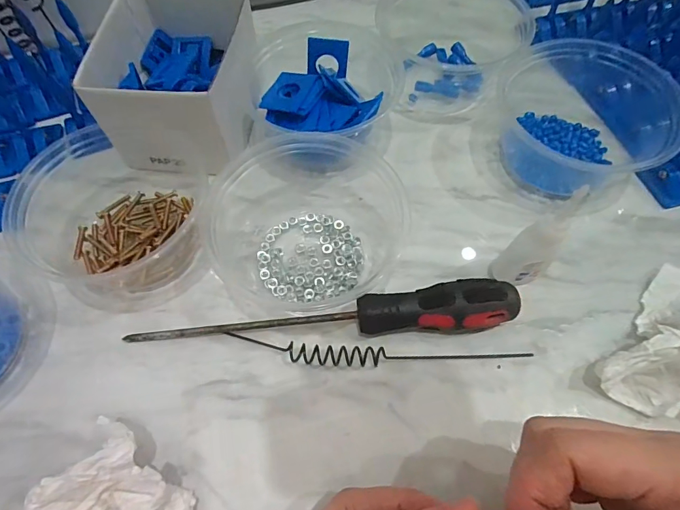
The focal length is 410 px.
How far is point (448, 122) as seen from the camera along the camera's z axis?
1.151 ft

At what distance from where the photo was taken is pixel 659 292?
0.270m

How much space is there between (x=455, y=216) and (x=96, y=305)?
0.840ft

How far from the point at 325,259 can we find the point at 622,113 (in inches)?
10.36

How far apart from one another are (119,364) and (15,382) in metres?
0.063

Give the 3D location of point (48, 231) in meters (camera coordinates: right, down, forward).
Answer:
(-0.212, -0.017, 0.291)

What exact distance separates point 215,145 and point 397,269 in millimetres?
154

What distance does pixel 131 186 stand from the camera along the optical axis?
31.0 cm

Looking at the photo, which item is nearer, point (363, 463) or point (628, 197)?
point (363, 463)

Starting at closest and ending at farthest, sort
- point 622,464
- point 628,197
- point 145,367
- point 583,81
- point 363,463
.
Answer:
point 622,464
point 363,463
point 145,367
point 628,197
point 583,81

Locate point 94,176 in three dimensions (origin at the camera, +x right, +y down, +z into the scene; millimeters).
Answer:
(-195, -62, 320)

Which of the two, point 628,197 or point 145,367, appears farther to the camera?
point 628,197

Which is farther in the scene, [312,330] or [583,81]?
[583,81]

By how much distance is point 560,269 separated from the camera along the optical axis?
0.931ft

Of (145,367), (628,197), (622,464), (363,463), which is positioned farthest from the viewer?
(628,197)

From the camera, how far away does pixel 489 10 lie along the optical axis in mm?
414

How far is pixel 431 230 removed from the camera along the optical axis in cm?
29.8

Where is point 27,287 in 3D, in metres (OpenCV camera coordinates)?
(-0.210, 0.022, 0.270)

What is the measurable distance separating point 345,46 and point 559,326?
250 mm

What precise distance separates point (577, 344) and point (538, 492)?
132 millimetres

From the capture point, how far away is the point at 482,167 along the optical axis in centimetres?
32.6

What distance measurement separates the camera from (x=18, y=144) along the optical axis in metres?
0.317

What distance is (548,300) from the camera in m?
0.275
